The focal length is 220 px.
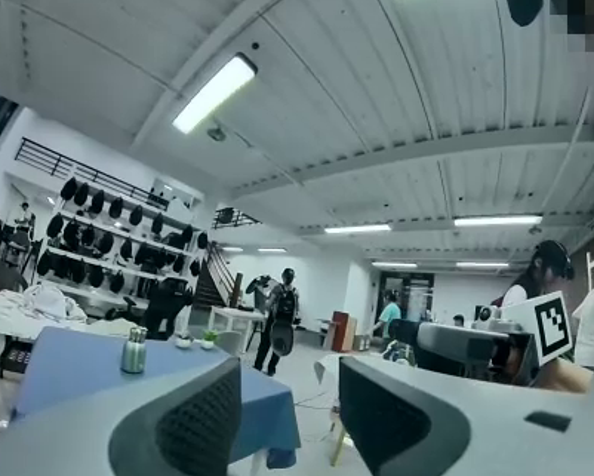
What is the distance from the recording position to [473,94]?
1407mm

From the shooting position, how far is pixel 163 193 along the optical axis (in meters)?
8.43

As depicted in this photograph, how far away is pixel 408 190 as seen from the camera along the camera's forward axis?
10.019 ft

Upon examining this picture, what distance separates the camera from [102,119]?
92.96 inches

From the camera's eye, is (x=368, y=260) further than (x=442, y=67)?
Yes

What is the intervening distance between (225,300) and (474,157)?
249.02 inches

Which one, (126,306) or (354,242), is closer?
(126,306)

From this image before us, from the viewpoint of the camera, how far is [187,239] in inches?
114.88

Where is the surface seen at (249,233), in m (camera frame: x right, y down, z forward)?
(-1.242, -0.123, 5.776)

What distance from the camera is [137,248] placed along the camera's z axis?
2.54m

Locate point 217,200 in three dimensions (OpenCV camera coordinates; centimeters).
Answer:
(-144.1, -68.1, 388.3)

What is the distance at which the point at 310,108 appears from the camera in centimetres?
204.8

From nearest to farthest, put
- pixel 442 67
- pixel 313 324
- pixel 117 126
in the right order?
pixel 442 67
pixel 117 126
pixel 313 324

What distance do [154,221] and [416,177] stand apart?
3.43 metres

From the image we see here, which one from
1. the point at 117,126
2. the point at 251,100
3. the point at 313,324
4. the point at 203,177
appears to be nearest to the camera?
the point at 251,100

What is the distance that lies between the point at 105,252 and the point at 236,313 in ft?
6.17

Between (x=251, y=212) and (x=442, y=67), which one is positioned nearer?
(x=442, y=67)

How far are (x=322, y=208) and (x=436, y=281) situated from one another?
3.55 meters

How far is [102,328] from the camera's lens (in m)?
1.86

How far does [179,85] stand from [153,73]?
0.42 metres

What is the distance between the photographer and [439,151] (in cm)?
196.9

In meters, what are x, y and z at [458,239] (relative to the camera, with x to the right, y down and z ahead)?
(3.357, -0.003, 4.095)

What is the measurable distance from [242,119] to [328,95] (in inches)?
39.63
